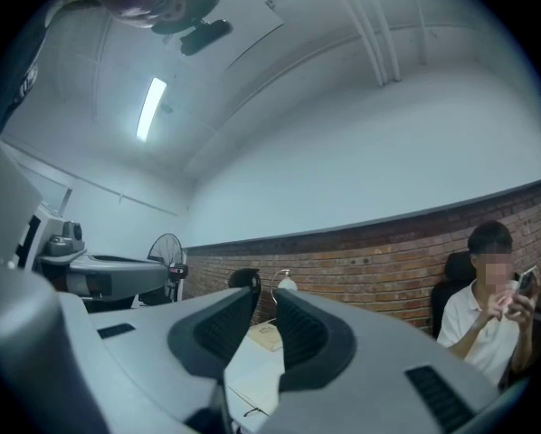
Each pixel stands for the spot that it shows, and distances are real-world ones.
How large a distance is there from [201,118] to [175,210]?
6.681 feet

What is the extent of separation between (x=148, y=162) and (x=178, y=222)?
157.1 centimetres

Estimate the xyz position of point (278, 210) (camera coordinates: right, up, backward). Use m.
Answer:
(0.068, 0.056, -1.200)

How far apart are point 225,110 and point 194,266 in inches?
106.83

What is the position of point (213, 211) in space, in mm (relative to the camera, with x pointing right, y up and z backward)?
(-873, 87, -2007)

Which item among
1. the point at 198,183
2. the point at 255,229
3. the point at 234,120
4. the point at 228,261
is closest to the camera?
the point at 255,229

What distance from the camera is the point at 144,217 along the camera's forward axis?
217.7cm

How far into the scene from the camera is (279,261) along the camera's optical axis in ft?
3.881

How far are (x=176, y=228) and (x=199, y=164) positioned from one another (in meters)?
1.532

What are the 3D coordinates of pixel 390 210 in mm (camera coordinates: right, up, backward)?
(708, 42, -658)

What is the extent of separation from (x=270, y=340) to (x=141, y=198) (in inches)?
129.42

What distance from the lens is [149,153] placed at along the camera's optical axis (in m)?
2.295

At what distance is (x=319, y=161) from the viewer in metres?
1.084

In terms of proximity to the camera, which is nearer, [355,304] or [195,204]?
[355,304]

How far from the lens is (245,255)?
1.479 meters

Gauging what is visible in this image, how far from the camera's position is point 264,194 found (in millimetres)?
1379

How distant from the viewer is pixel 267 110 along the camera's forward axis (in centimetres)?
166.9

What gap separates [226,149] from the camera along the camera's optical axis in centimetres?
235.3

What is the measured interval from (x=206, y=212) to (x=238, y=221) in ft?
3.253

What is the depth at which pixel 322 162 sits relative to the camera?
1.064 metres

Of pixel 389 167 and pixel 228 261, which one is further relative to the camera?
pixel 228 261

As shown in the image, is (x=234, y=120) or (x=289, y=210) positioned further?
(x=234, y=120)

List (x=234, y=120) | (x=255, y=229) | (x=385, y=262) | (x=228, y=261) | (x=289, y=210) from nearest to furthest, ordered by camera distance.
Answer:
1. (x=385, y=262)
2. (x=289, y=210)
3. (x=255, y=229)
4. (x=228, y=261)
5. (x=234, y=120)
